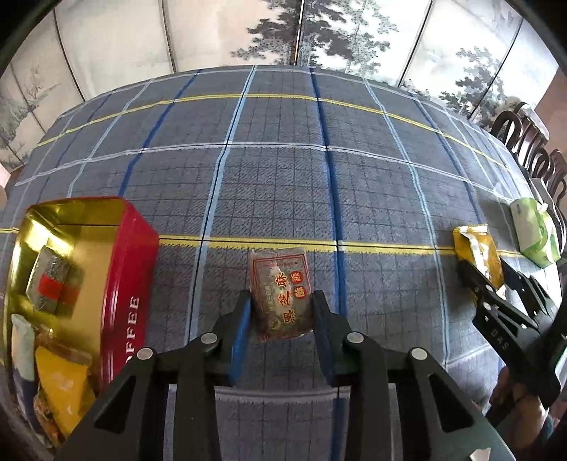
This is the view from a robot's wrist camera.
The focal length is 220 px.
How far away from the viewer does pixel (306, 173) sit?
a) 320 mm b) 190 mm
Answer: b
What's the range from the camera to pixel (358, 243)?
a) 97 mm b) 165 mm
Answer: b
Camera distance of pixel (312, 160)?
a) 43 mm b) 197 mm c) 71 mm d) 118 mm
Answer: b
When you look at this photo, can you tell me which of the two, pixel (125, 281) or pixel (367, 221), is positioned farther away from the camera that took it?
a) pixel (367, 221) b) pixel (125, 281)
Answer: a
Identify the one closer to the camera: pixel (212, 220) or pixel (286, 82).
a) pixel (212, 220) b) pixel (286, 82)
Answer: a
